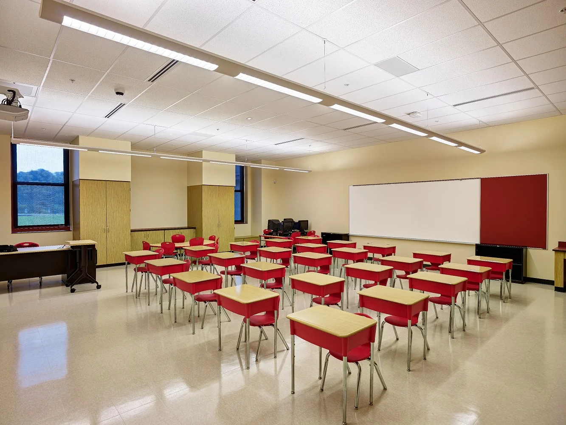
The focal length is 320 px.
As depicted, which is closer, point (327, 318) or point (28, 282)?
point (327, 318)

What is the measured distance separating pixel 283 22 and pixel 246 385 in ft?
12.4

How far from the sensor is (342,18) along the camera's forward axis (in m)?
3.40

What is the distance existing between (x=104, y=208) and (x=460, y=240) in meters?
10.1

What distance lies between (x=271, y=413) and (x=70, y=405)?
1.82m

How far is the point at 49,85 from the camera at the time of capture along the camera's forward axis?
5156 millimetres

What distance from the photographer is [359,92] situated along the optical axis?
5551 mm

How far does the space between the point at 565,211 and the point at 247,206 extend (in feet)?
34.3

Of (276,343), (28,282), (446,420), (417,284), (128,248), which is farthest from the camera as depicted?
(128,248)

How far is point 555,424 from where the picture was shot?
2.62m

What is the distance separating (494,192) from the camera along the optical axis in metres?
8.05

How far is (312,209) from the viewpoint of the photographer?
41.7ft

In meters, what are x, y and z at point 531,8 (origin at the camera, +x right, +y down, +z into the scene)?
(2.50, -2.05, 3.23)

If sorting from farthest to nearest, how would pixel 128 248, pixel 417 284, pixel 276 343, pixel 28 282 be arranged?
pixel 128 248, pixel 28 282, pixel 417 284, pixel 276 343

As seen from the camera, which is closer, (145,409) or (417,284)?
(145,409)

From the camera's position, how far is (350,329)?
8.97ft

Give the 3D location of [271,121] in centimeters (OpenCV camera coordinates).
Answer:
(-27, -211, 748)

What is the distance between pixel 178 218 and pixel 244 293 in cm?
915

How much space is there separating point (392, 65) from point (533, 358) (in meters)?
4.09

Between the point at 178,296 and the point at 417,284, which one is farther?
the point at 178,296

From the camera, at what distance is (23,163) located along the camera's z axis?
928cm

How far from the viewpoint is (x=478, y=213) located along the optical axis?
834 cm

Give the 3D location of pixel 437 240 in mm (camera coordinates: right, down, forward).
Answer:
(4371, 784, 9070)
